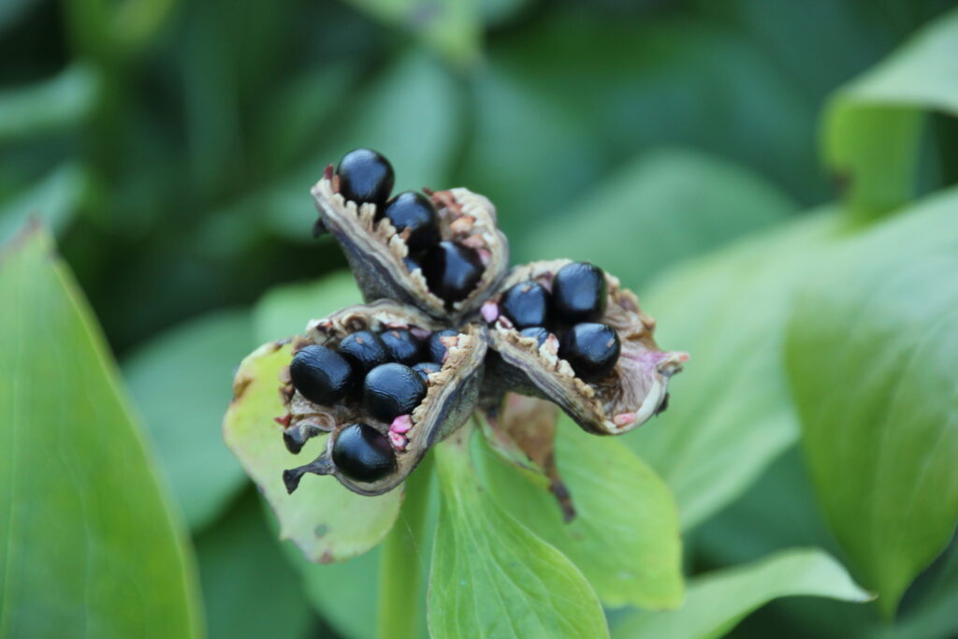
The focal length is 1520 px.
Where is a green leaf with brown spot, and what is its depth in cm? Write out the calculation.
Position in the image: (315, 497)
Edge pixels: (237, 372), (355, 555)
Apparent size = sqrt((355 - 237)^2 + (555 - 372)^2) = 218 px
Actual size ≈ 2.7 cm
Distance from the camera = focal length * actual size / apparent size = 1520 * 2.7 / 218 = 18.8 cm
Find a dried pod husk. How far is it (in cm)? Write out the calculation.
Position in the image: (351, 411)
Edge pixels: (289, 447), (485, 341)
Apparent size = sqrt((485 - 289)^2 + (447 - 341)^2) = 223 px
Actual size ≈ 2.6 cm
Distance from the camera = focal length * actual size / apparent size = 1520 * 2.6 / 223 = 17.7 cm
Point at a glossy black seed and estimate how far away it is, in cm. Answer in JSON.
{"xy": [322, 374], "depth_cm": 17.6}
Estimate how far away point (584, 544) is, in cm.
21.0
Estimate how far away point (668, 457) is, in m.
0.267
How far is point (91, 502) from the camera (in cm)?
20.6
